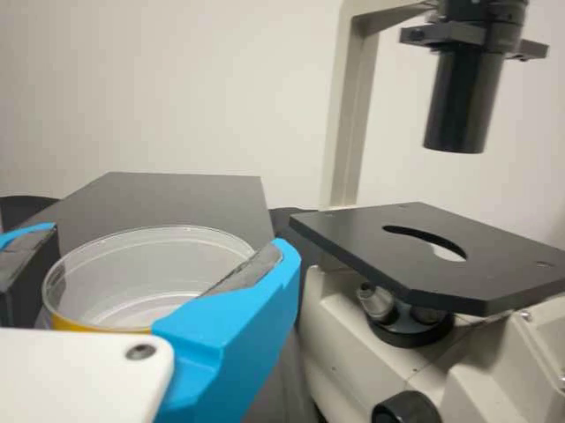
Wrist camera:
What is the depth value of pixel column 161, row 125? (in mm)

990 millimetres

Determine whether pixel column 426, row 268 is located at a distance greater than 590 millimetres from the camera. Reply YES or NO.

NO

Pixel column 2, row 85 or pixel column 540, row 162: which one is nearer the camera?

pixel column 2, row 85

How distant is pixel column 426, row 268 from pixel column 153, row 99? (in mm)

878 millimetres

